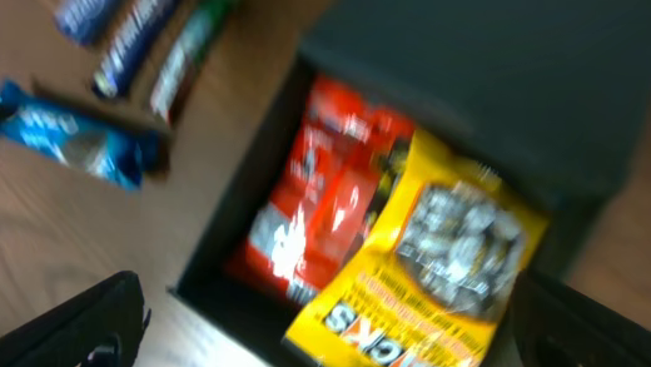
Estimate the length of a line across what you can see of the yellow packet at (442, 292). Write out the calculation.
Actual size ~ 9.0 cm
Edges: (365, 242), (494, 326)
Apparent size = sqrt((494 - 365)**2 + (326 - 242)**2) = 154 px
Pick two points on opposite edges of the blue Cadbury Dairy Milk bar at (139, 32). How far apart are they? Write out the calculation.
Actual size ~ 2.9 cm
Edges: (124, 24), (153, 41)
Apparent size = sqrt((153 - 124)**2 + (41 - 24)**2) = 34 px
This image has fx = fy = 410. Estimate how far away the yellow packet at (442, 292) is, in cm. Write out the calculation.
Distance from the camera = focal length * actual size / apparent size = 410 * 9.0 / 154 = 24.0 cm
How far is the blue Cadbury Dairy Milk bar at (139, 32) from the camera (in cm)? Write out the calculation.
Distance from the camera = focal length * actual size / apparent size = 410 * 2.9 / 34 = 35.0 cm
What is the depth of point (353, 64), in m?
0.24
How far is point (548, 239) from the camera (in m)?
0.25
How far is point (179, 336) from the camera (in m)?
0.34
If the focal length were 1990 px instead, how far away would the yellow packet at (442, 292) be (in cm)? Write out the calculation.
Distance from the camera = focal length * actual size / apparent size = 1990 * 9.0 / 154 = 116.3 cm
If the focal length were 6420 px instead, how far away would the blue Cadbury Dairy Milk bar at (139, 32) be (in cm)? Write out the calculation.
Distance from the camera = focal length * actual size / apparent size = 6420 * 2.9 / 34 = 547.6 cm
